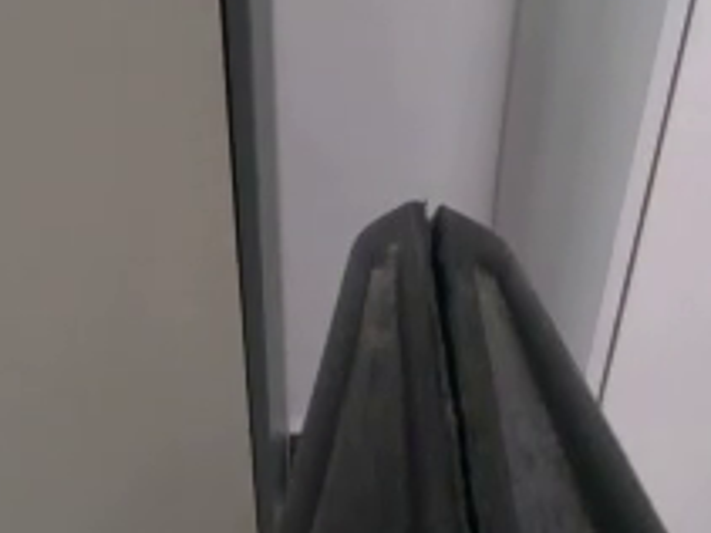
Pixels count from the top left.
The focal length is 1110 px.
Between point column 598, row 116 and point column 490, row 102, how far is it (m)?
0.224m

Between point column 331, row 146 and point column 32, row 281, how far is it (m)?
0.293m

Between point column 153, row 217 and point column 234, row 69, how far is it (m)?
0.075m

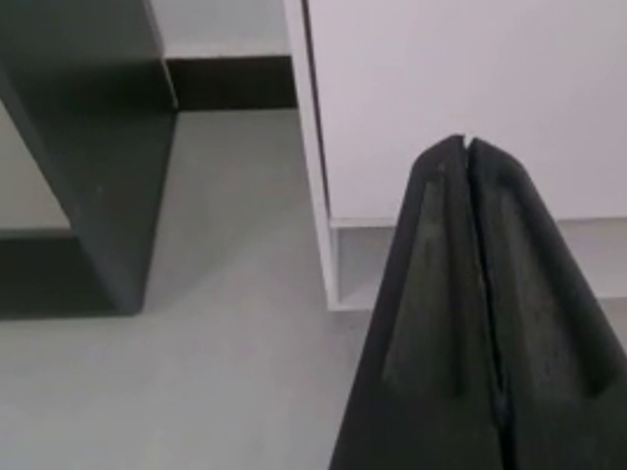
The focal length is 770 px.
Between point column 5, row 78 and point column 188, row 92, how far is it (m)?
0.324m

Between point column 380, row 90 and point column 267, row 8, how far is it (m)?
0.292m

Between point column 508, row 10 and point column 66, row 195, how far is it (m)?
0.292m

